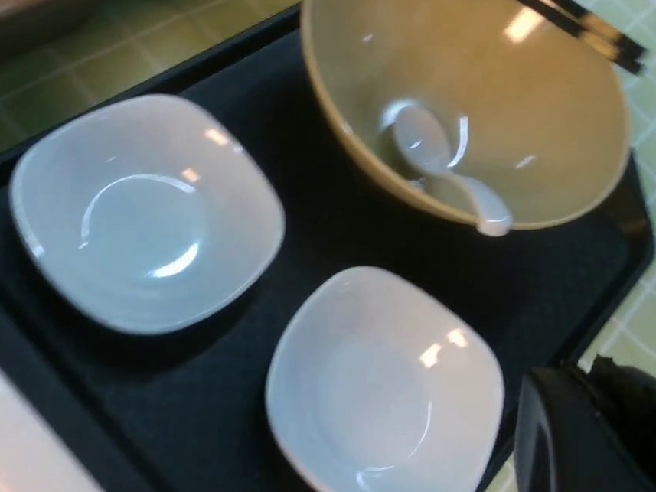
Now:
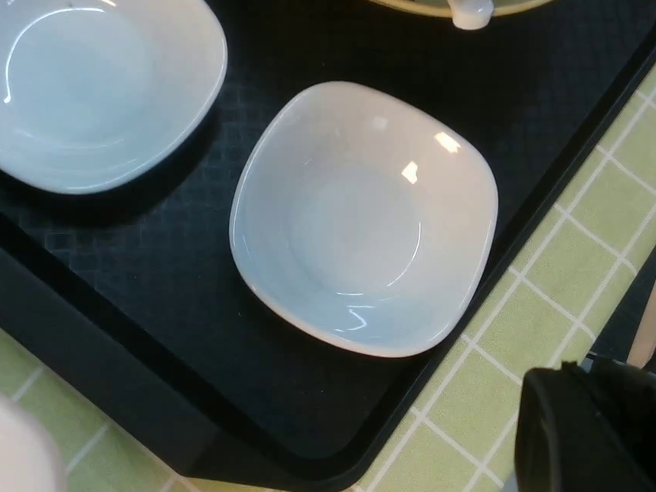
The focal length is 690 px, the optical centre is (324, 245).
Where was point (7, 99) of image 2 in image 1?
[84, 243]
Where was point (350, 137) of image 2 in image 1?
[376, 318]
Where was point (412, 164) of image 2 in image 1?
[434, 346]
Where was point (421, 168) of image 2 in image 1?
[441, 351]
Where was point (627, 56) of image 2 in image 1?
[604, 285]
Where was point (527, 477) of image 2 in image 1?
on the gripper
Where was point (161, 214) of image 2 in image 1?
[198, 365]
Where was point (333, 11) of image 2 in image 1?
[365, 211]
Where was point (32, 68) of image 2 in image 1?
[107, 219]
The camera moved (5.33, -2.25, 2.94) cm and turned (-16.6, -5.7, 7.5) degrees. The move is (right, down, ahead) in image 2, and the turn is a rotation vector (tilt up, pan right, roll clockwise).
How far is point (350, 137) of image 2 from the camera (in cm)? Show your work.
Same point in image 1: (376, 318)
Lens distortion: small
With the camera's turn undone = (376, 318) rotated by (16.6, 5.7, -7.5) degrees = (443, 104)
Shift in x = 443 − 350 = 93 px
Pixels from centre = 443 − 324 = 119 px
Depth = (focal length × move right − pixels from centre × move ahead) / shift = (690 × 5.33 − 119 × 2.94) / 93 = (3677.7 − 349.86) / 93 = 3327.84 / 93 = 35.8 cm
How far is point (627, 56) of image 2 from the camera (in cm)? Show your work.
Same point in image 1: (604, 285)
Lens distortion: small
With the camera's turn undone = (604, 285) rotated by (16.6, 5.7, -7.5) degrees = (689, 34)
Shift in x = 689 − 627 = 62 px
Pixels from centre = 689 − 324 = 365 px
Depth = (focal length × move right − pixels from centre × move ahead) / shift = (690 × 5.33 − 365 × 2.94) / 62 = (3677.7 − 1073.1) / 62 = 2604.6 / 62 = 42.0 cm
